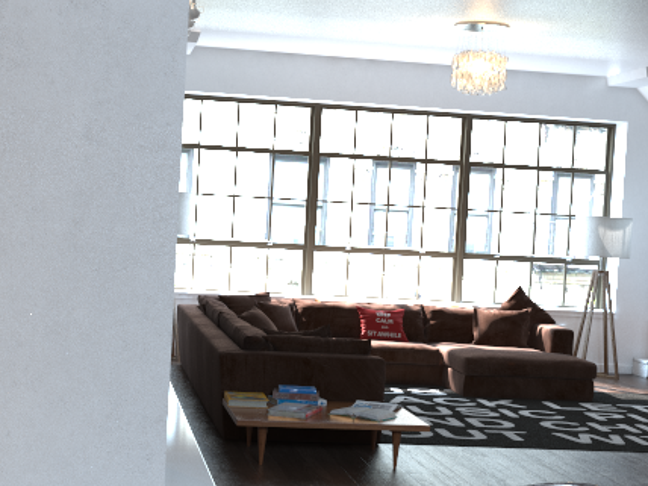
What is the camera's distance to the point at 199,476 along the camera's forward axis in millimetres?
2755

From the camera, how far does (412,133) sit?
13.7 metres

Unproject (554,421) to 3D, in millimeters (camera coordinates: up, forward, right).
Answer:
(-1322, 9916, 1705)

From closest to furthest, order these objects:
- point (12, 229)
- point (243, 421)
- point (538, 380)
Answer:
point (12, 229), point (243, 421), point (538, 380)

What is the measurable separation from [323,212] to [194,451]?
1055 centimetres

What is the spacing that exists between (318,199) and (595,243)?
2763 millimetres

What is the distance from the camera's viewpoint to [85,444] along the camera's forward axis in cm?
228

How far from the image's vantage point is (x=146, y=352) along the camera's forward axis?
2292 millimetres

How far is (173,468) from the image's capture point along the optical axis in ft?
9.26

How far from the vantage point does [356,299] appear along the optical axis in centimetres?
1342

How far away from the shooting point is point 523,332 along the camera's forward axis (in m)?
12.2

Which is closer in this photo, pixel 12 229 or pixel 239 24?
pixel 12 229

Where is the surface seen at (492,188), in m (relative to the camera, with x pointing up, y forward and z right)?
(0.56, 13.83, 1.73)

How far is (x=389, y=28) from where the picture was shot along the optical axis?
1104cm

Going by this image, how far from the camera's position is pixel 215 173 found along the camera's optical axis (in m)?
13.3

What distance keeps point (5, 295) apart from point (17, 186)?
184 mm

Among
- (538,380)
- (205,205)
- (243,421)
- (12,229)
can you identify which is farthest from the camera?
(205,205)

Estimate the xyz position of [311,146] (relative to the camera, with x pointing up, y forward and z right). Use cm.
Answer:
(97, 1352, -13)

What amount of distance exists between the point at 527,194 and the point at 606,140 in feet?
3.38

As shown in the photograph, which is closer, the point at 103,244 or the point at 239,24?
the point at 103,244

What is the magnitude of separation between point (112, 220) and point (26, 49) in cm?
32

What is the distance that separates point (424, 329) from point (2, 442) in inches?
404

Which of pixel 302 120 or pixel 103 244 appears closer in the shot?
pixel 103 244
